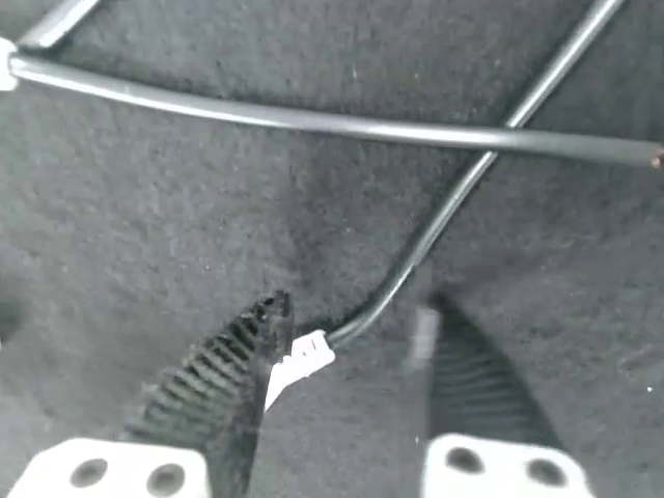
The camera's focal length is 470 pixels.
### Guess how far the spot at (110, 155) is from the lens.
0.114 m

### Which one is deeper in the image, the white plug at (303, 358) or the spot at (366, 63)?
the white plug at (303, 358)

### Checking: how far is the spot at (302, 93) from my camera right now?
0.105 m

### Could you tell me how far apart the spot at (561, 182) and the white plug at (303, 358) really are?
0.084 m

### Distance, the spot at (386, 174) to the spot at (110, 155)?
0.067 m

